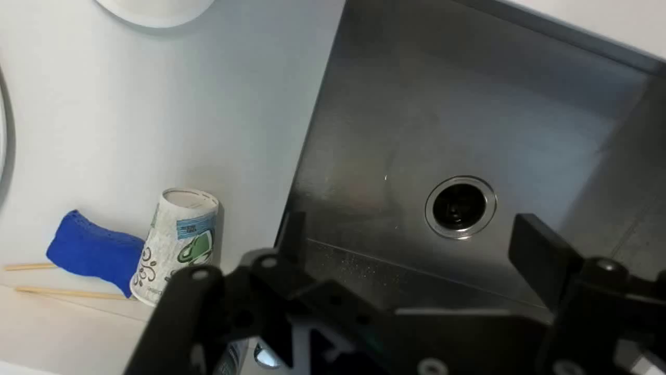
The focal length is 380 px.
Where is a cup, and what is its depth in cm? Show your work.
Location: (179, 239)
Edges: (146, 238), (212, 261)
Span in pixels = sqrt((212 - 146)**2 + (261 - 238)**2) = 70 px
True span ~ 7.3 cm
Distance = focal length * true span / span in pixels = 380 * 7.3 / 70 = 39.6 cm
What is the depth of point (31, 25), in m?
0.382
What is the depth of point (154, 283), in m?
0.405
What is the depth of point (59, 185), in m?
0.453
